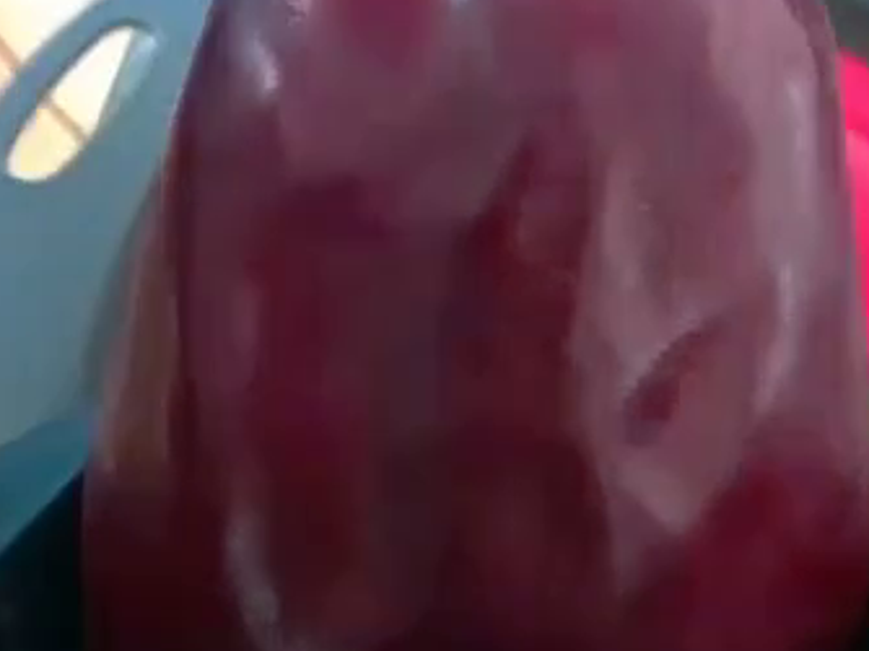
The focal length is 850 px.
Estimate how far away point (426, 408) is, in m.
0.061
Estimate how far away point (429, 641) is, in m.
0.059
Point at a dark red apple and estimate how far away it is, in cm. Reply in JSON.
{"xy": [486, 291], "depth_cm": 6.1}
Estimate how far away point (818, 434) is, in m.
0.063
